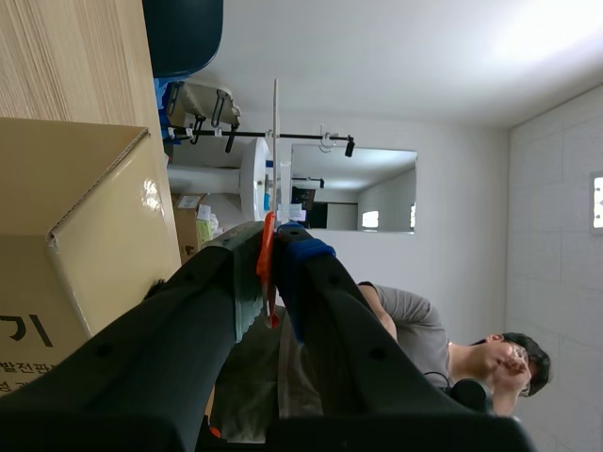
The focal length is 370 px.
Point to the person. Answer "absent" if you can't see it. 424,344
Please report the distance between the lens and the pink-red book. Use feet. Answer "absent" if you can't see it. absent
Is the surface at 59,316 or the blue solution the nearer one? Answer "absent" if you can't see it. absent
i need the depth for the surface at 228,81
Use feet. 6.7
